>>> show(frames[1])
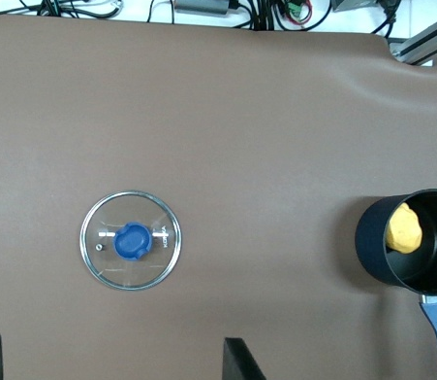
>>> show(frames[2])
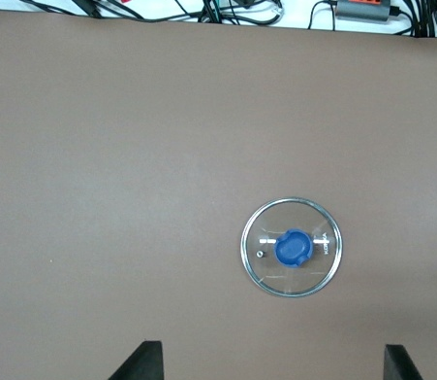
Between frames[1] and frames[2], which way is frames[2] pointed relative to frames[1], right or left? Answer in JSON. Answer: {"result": "left"}
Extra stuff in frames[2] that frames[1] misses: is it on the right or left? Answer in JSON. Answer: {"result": "left"}
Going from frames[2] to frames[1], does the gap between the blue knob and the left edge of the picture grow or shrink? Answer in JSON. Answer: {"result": "shrink"}
